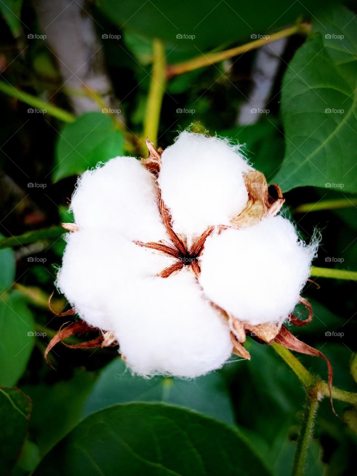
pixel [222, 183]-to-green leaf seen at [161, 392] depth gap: 4.0 centimetres
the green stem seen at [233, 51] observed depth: 17.3 centimetres
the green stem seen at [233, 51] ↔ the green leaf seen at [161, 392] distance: 12.5 centimetres
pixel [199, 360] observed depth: 11.0 centimetres
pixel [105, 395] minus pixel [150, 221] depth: 2.8 centimetres
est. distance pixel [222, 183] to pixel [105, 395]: 8.3 centimetres
